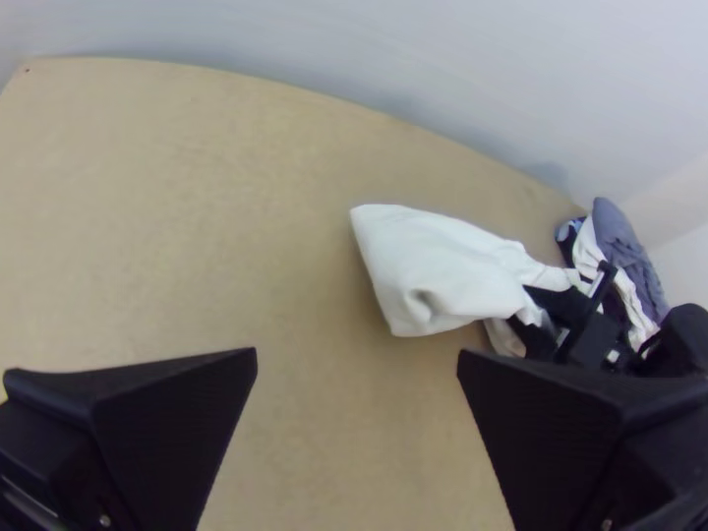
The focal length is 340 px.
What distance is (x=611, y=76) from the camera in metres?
0.406

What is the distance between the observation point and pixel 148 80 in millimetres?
316

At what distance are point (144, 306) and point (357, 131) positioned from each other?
1.107ft

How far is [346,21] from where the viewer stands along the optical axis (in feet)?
1.150

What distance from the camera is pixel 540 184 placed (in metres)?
0.644

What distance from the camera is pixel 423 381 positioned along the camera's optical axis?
0.346 meters

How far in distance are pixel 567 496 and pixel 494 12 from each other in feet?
1.650

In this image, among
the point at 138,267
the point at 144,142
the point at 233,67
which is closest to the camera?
the point at 138,267

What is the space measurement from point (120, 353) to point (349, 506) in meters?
0.247

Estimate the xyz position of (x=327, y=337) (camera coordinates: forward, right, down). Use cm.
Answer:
(31.6, -2.5, 6.8)

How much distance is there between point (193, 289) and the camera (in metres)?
0.273

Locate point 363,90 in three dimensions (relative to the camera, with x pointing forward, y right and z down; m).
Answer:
(0.464, 0.014, -0.263)

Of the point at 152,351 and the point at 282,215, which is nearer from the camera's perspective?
the point at 152,351

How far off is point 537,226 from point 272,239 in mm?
491

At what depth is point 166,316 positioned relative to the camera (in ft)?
0.836

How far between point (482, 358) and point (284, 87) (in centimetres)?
43.1

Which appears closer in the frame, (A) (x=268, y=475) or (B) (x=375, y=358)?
(A) (x=268, y=475)

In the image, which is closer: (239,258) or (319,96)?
(239,258)

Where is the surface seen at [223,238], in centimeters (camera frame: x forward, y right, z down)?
(30.2, -12.2, -2.6)

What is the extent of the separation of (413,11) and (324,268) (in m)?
0.345

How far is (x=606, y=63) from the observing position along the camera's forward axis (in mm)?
381

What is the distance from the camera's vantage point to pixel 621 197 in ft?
2.727

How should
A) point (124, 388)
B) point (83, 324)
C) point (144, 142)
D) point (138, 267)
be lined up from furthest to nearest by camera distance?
point (144, 142)
point (138, 267)
point (83, 324)
point (124, 388)
